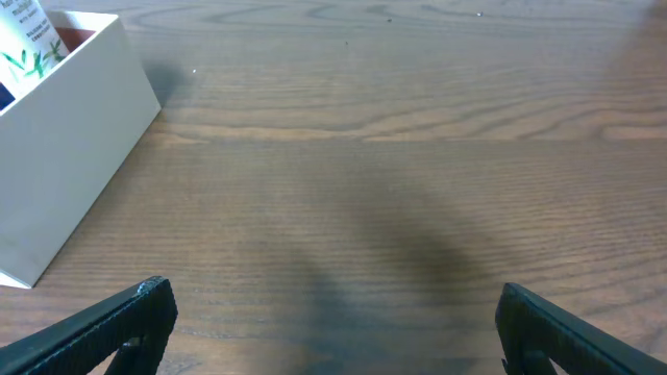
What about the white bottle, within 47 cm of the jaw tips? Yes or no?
yes

